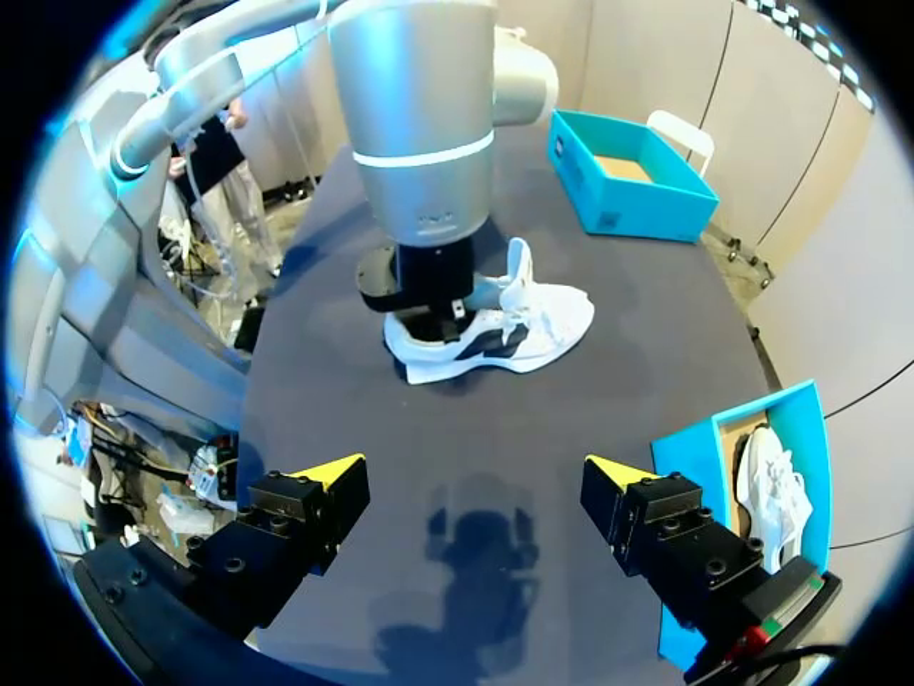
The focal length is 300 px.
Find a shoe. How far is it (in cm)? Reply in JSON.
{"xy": [534, 322], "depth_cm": 37.7}
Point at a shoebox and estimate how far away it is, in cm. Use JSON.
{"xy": [630, 185], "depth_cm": 42.1}
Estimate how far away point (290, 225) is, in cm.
175.1
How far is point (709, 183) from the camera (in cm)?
137.3
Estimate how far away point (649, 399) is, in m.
0.394
